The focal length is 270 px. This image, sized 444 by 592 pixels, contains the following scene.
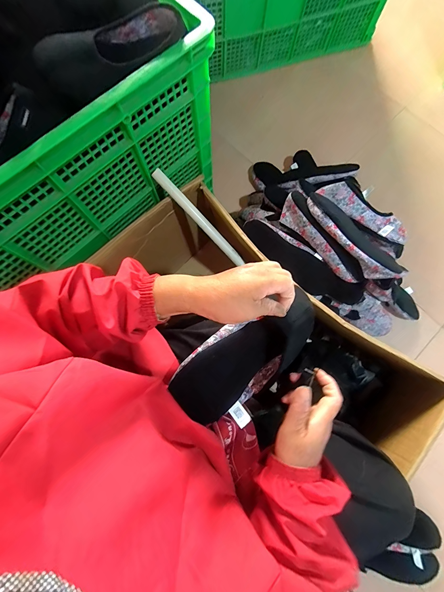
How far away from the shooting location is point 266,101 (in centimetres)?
107.2

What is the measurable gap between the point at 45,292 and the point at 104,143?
31.2cm

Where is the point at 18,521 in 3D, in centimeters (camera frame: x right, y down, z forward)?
(-12.8, 14.2, 17.2)

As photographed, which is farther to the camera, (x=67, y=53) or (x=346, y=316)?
(x=346, y=316)

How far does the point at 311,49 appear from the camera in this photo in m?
1.095

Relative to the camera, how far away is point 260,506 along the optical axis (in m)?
0.340

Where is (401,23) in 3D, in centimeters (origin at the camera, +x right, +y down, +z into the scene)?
(76.7, -116.3, 116.8)

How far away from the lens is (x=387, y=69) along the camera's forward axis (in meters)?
1.102

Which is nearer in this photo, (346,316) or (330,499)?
(330,499)

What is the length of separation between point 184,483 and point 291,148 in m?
1.104

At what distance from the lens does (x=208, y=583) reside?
0.798ft

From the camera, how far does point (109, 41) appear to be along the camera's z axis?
1.469ft

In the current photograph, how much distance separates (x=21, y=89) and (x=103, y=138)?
118 millimetres

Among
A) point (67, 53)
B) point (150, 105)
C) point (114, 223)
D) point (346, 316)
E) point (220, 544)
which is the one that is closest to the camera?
point (220, 544)

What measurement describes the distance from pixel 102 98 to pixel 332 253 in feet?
1.716

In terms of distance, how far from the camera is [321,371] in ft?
1.239

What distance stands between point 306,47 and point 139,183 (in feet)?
3.312

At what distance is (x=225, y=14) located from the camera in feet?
2.863

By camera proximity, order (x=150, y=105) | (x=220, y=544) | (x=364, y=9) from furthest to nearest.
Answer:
(x=364, y=9) → (x=150, y=105) → (x=220, y=544)

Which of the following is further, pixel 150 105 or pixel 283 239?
pixel 283 239

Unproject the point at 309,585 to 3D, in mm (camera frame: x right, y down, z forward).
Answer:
(94, 311, 294)

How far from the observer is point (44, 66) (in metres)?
0.392

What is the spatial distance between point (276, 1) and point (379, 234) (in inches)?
33.60
